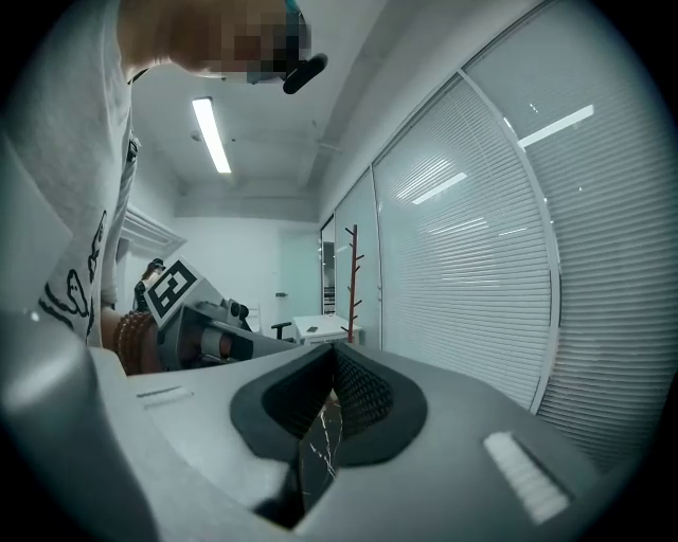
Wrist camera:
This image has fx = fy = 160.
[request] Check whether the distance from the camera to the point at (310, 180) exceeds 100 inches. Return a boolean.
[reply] True
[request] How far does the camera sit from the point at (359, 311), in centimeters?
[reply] Close to 170.4 centimeters.
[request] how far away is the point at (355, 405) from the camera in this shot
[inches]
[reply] Roughly 2.9 inches.
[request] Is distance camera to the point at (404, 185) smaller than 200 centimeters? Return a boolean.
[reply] True
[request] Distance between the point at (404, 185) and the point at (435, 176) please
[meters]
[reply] About 0.309 meters.
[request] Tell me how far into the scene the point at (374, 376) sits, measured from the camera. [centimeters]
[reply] 6.3 centimeters or so.
